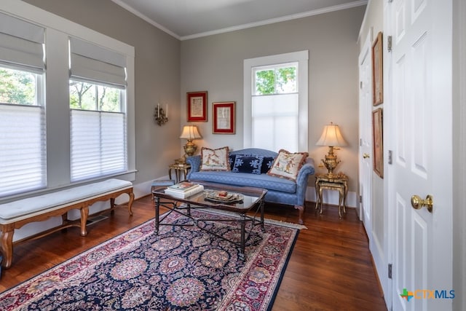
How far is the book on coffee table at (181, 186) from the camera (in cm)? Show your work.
Endpoints: (165, 191), (198, 184)
True size ≈ 39.0 cm
Size in the image = sqrt((198 - 165)^2 + (191 - 184)^2) = 34 px
Focal length ≈ 230 px
Depth = focal length * true size / size in the image = 230 * 39.0 / 34 = 263.8 cm
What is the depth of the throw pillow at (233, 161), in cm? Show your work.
Endpoints: (234, 154), (234, 171)
True size ≈ 31.3 cm
Size in the image = 171 - 154 = 17 px
Depth = focal length * true size / size in the image = 230 * 31.3 / 17 = 423.5 cm
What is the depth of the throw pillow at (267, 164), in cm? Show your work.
Endpoints: (268, 156), (265, 173)
True size ≈ 28.5 cm
Size in the image = sqrt((268 - 265)^2 + (173 - 156)^2) = 17 px
Depth = focal length * true size / size in the image = 230 * 28.5 / 17 = 385.6 cm
